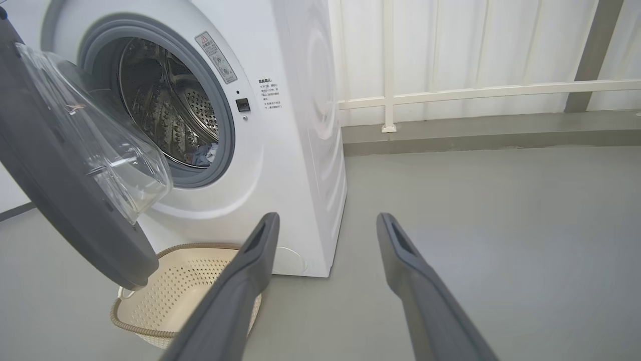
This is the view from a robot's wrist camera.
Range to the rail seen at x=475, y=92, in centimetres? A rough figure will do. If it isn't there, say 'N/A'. ~103 cm.
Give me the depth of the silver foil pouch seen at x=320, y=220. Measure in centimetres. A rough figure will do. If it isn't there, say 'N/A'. N/A
